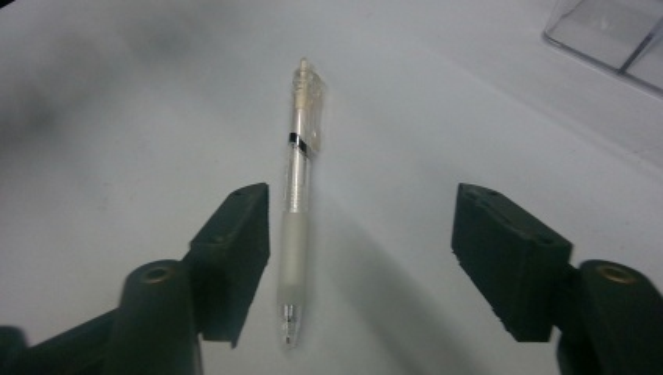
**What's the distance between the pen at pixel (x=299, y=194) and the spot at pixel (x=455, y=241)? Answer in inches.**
3.4 in

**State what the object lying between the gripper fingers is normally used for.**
Writing

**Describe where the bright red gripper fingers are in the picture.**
The gripper fingers are black, not red, and they are at the lower left and lower right.

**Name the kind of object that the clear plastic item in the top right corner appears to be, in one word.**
Box

